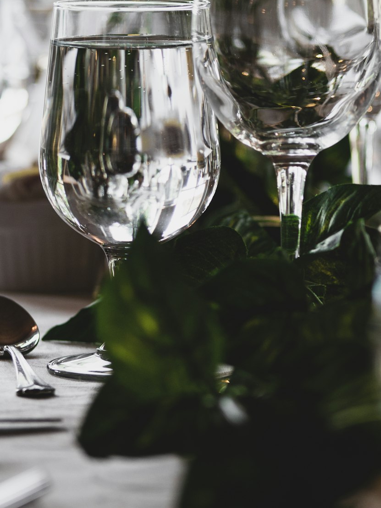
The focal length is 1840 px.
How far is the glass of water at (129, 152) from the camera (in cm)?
78.2
